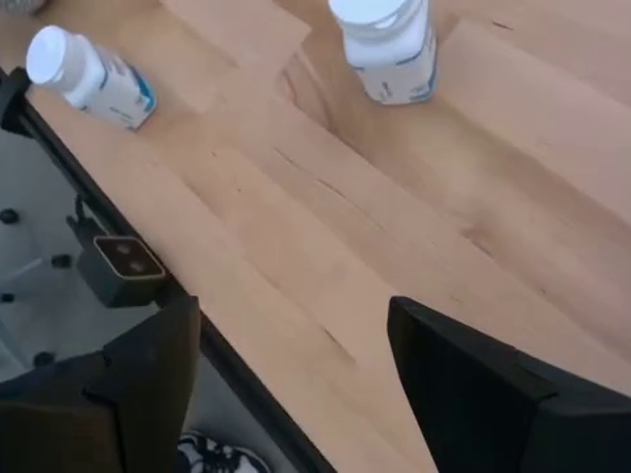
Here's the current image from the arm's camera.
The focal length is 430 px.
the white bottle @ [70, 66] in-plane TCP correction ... left 13 cm and up 6 cm
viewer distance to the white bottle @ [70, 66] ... 28 cm
